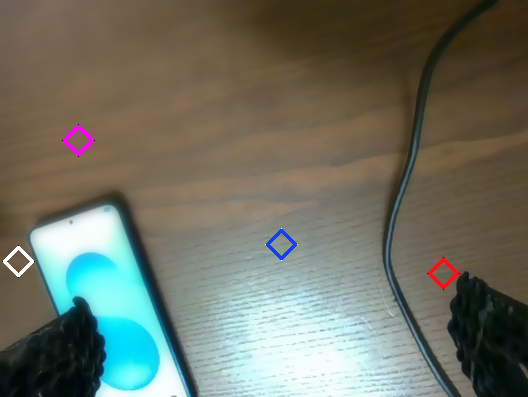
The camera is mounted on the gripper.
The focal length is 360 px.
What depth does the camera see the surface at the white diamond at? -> Maybe 256 mm.
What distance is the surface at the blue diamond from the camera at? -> The camera is 230 mm from the surface at the blue diamond.
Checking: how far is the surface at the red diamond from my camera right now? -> Close to 221 mm.
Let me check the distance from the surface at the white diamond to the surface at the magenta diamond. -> roughly 101 mm
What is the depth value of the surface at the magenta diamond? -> Somewhere near 239 mm.
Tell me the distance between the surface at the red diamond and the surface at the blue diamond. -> Estimated: 103 mm.
